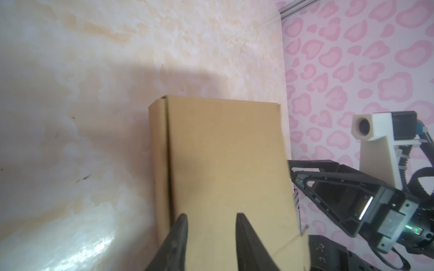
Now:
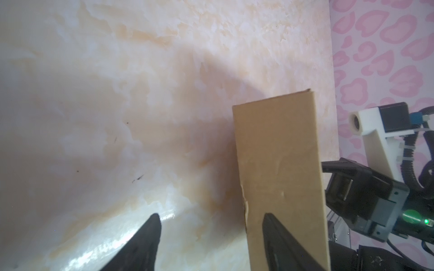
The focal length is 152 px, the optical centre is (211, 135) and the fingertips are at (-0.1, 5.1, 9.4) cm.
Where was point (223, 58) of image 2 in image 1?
[185, 62]
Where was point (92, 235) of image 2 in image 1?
[19, 243]
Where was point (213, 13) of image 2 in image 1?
[175, 19]
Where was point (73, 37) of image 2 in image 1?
[6, 18]
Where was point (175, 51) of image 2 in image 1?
[133, 49]
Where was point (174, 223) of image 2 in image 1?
[127, 225]
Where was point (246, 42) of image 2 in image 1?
[207, 51]
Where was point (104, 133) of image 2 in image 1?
[43, 126]
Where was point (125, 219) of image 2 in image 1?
[66, 223]
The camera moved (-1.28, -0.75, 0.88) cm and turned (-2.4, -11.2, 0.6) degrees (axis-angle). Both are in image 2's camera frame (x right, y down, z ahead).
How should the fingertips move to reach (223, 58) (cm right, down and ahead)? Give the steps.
In image 1: (185, 62)
Lens distortion: small
With the camera's turn undone = (185, 62) rotated by (2.4, 11.2, -0.6) degrees = (214, 55)
Disparity in x = 214 - 223 = -9 px, too small to triangulate
Estimated depth ≈ 20.7 cm
Right of the camera ≈ 1.7 cm
Down from the camera ≈ -9.9 cm
From the fingertips = (right, down, depth) - fingertips = (1.7, -9.9, 20.7) - (-0.1, 5.1, 9.4) = (1.8, -15.0, 11.3) cm
Would closing now pinch that exact spot? no
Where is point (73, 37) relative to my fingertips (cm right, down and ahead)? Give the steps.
In image 1: (6, 18)
Lens distortion: small
With the camera's turn undone = (6, 18) rotated by (2.4, 11.2, -0.6) degrees = (68, 34)
Disparity in x = 68 - 73 = -5 px, too small to triangulate
Estimated depth ≈ 11.2 cm
Right of the camera ≈ -10.2 cm
Down from the camera ≈ -6.8 cm
From the fingertips = (right, down, depth) - fingertips = (-10.2, -6.8, 11.2) - (-0.1, 5.1, 9.4) = (-10.1, -11.9, 1.8) cm
Would closing now pinch that exact spot? no
